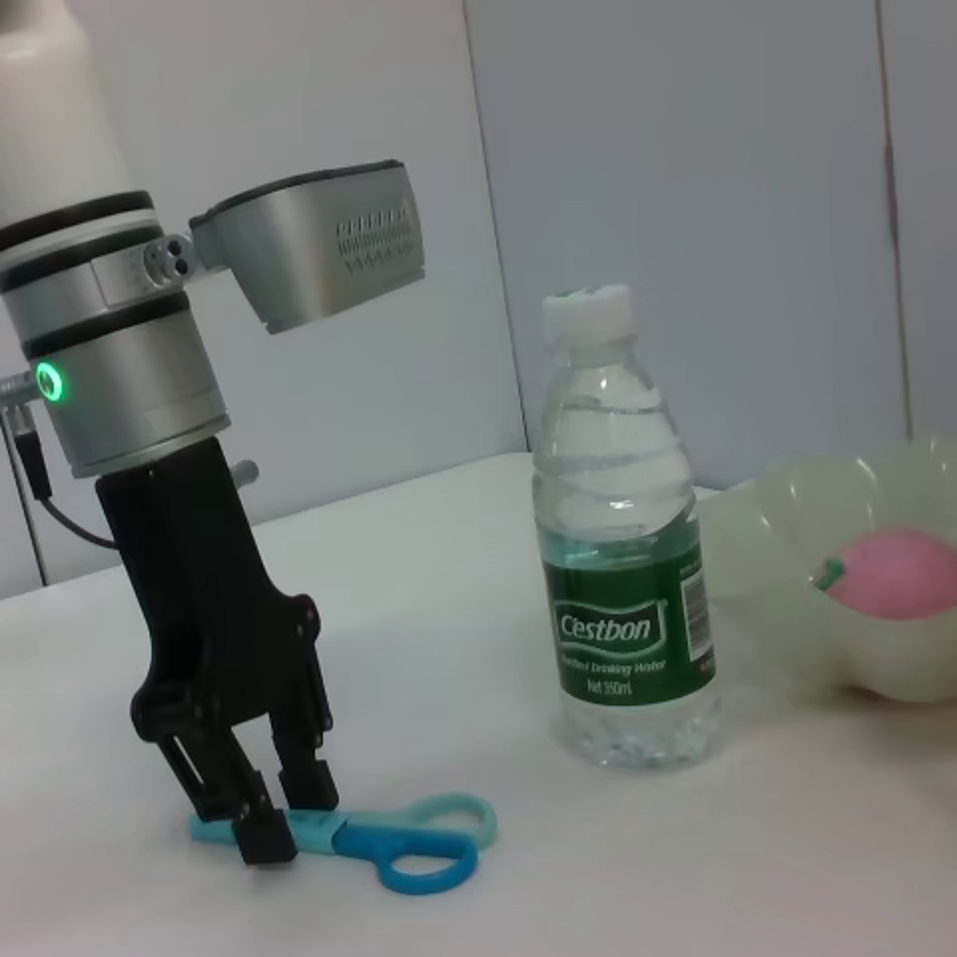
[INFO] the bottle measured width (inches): 2.2
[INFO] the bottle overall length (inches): 7.0
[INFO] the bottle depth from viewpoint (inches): 16.8
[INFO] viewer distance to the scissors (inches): 16.8
